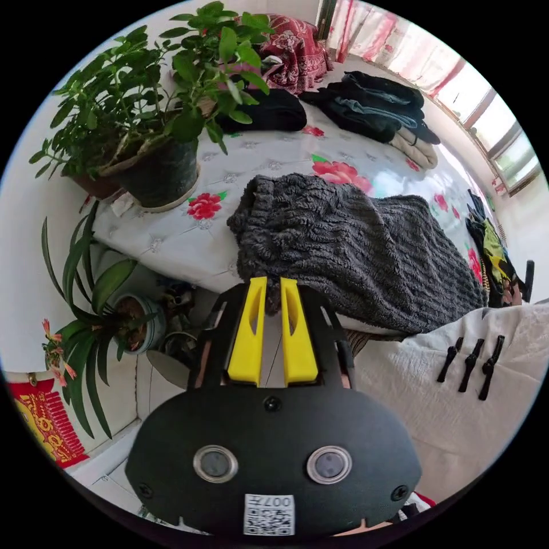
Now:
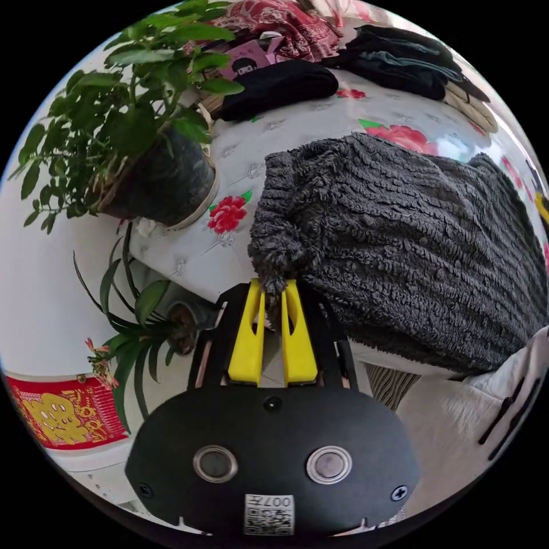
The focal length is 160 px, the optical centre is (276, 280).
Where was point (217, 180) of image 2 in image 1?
[199, 178]
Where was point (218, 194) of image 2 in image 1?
[197, 189]
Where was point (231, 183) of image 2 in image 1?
[209, 183]
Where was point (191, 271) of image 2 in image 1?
[167, 249]
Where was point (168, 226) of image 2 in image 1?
[148, 208]
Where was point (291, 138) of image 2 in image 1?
[261, 159]
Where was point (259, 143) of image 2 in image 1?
[236, 157]
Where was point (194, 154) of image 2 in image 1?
[193, 153]
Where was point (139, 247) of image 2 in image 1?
[107, 227]
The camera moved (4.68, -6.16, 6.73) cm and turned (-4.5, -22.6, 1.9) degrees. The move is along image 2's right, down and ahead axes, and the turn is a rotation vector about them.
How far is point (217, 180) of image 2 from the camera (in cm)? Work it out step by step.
In image 1: (199, 178)
Lens distortion: too large to triangulate
Estimated depth ≈ 23.6 cm
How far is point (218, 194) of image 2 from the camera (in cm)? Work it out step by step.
In image 1: (197, 189)
Lens distortion: too large to triangulate
Estimated depth ≈ 24.6 cm
